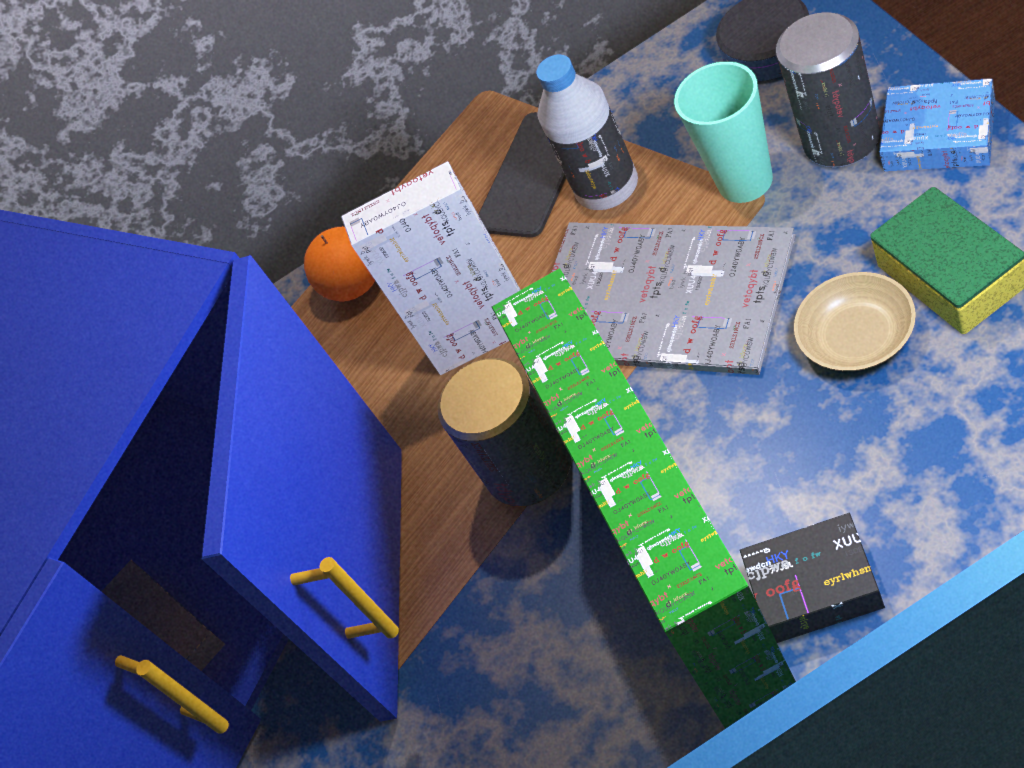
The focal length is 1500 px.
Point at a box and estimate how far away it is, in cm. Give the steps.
Location: (938, 125)
Endpoints: (883, 128), (992, 122)
Apparent span = sqrt((992 - 883)**2 + (128 - 122)**2) = 109 px
Physical span ~ 8.6 cm
Depth = focal length * physical span / apparent span = 1500 * 8.6 / 109 = 118.3 cm
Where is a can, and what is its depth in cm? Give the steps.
Location: (829, 89)
Endpoints: (810, 15), (847, 165)
Apparent span = sqrt((847 - 810)**2 + (165 - 15)**2) = 154 px
Physical span ~ 13.1 cm
Depth = focal length * physical span / apparent span = 1500 * 13.1 / 154 = 127.6 cm
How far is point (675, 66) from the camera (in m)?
1.41
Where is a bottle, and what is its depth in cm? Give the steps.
Location: (584, 136)
Endpoints: (551, 144), (613, 118)
Apparent span = sqrt((613 - 551)**2 + (144 - 118)**2) = 67 px
Physical span ~ 5.7 cm
Depth = focal length * physical span / apparent span = 1500 * 5.7 / 67 = 127.6 cm
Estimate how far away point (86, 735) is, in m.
1.00
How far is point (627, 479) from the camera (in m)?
0.93
